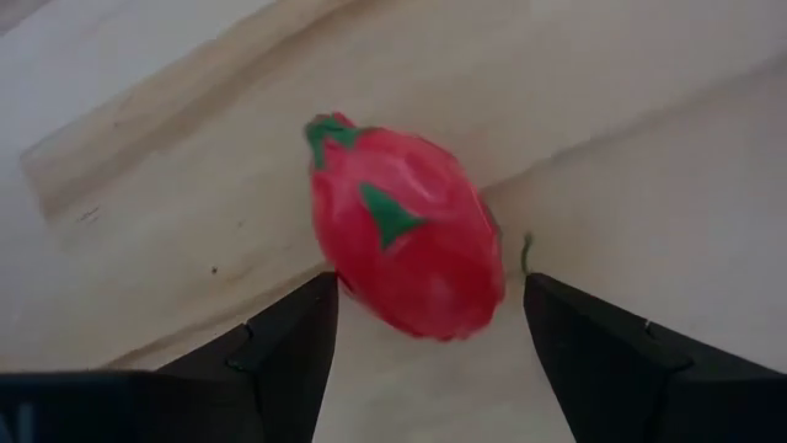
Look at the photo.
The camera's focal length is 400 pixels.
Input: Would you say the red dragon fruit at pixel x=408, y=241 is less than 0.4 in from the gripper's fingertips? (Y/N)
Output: N
